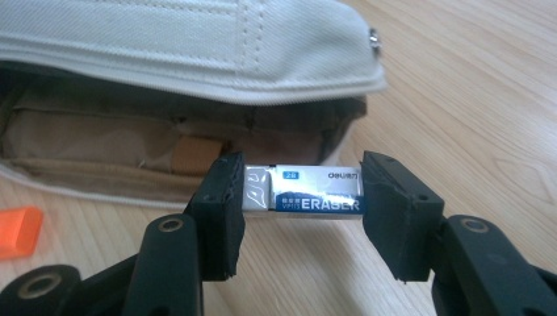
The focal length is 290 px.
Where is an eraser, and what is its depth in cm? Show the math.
Location: (305, 191)
Edges: (302, 218), (304, 167)
Apparent span = sqrt((304 - 302)**2 + (218 - 167)**2) = 51 px
Actual span ~ 1.6 cm
Depth = focal length * actual span / apparent span = 290 * 1.6 / 51 = 9.1 cm
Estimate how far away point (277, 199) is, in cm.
8.6
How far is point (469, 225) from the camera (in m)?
0.065
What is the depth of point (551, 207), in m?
0.138
